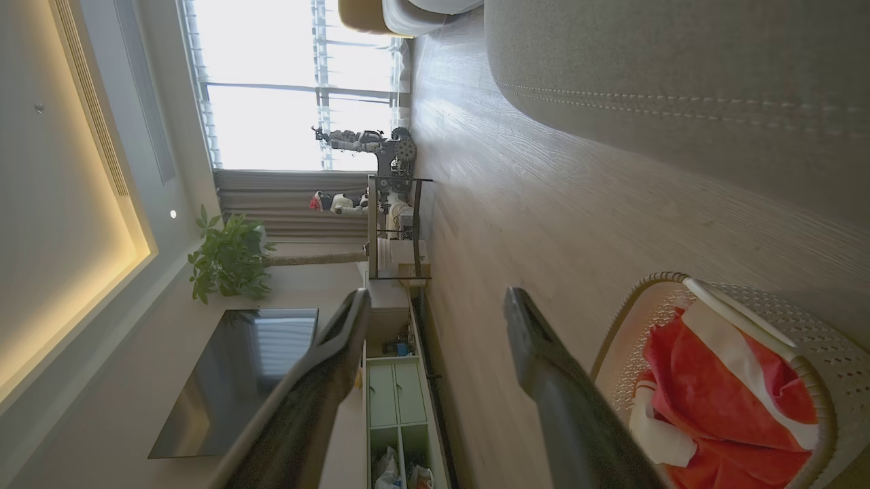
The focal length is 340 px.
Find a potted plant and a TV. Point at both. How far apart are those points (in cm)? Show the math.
Potted plant: pixel (228, 258), depth ≈ 337.8 cm
TV: pixel (238, 380), depth ≈ 224.1 cm
Offset in the image plane ≈ 108.3 cm
Depth offset = 337.8 - 224.1 = 113.7 cm
Straight-line distance = √(offset in the image plane² + depth offset²) = √(108.3² + 113.7²) = 157.0 cm
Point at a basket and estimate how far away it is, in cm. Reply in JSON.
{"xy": [781, 319], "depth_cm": 32.8}
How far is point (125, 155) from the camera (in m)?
2.88
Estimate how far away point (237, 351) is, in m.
2.46
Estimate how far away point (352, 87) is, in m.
3.59
